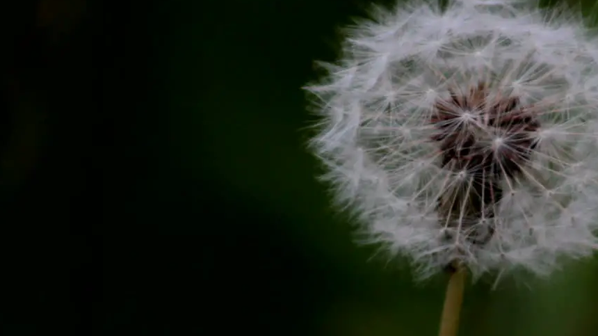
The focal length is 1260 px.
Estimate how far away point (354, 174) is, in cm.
15.9
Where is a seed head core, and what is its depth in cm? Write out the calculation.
Location: (480, 156)
Opposite edges: (468, 239), (489, 92)
Span in pixels = sqrt((489 - 468)^2 + (239 - 92)^2) = 148 px
Real span ≈ 1.7 cm
Depth = focal length * real span / span in pixels = 1260 * 1.7 / 148 = 14.5 cm
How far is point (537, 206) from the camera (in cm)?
15.2
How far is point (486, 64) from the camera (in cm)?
15.6
